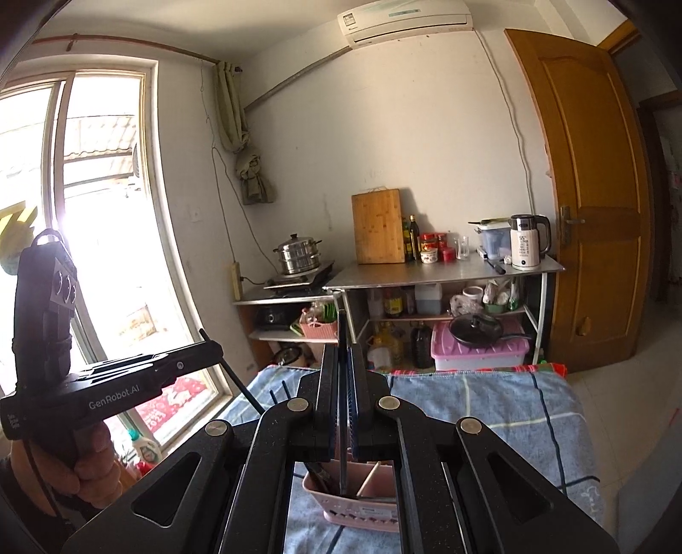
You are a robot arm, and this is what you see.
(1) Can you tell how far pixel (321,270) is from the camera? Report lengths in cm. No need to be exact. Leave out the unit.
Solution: 150
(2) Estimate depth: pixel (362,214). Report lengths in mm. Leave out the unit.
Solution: 1576
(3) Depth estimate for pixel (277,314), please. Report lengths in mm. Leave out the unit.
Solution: 1646
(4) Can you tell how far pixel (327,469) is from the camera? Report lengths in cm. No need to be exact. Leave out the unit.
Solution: 28
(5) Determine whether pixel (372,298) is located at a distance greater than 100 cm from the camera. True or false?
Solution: true
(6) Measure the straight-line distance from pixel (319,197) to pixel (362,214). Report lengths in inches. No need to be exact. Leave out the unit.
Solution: 13
